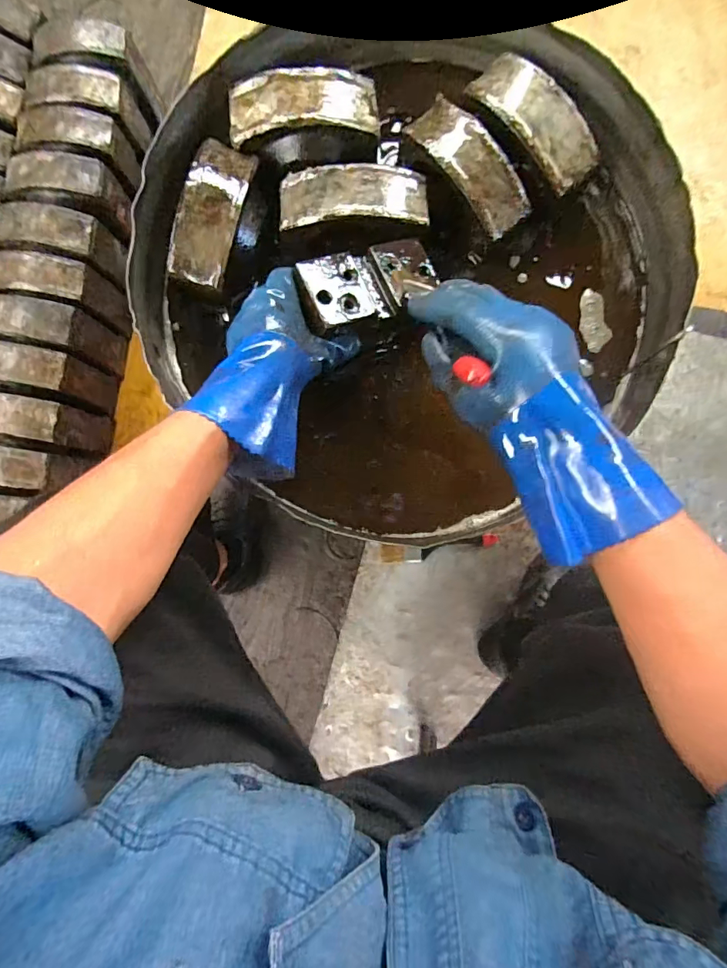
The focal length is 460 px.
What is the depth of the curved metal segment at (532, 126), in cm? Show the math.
Edges: (490, 66), (589, 174)
True size ~ 15.5 cm
Apparent size = sqrt((589 - 490)**2 + (174 - 66)**2) = 147 px
Depth = focal length * true size / apparent size = 460 * 15.5 / 147 = 48.5 cm
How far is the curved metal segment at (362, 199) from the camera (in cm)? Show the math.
Edges: (280, 198), (426, 193)
True size ~ 15.4 cm
Apparent size = sqrt((426 - 280)**2 + (198 - 193)**2) = 146 px
Depth = focal length * true size / apparent size = 460 * 15.4 / 146 = 48.5 cm
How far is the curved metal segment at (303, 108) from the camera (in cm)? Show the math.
Edges: (228, 110), (377, 100)
True size ~ 15.7 cm
Apparent size = sqrt((377 - 228)**2 + (110 - 100)**2) = 149 px
Depth = focal length * true size / apparent size = 460 * 15.7 / 149 = 48.5 cm
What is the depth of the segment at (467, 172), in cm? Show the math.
Edges: (428, 109), (520, 222)
True size ~ 15.4 cm
Apparent size = sqrt((520 - 428)**2 + (222 - 109)**2) = 146 px
Depth = focal length * true size / apparent size = 460 * 15.4 / 146 = 48.5 cm
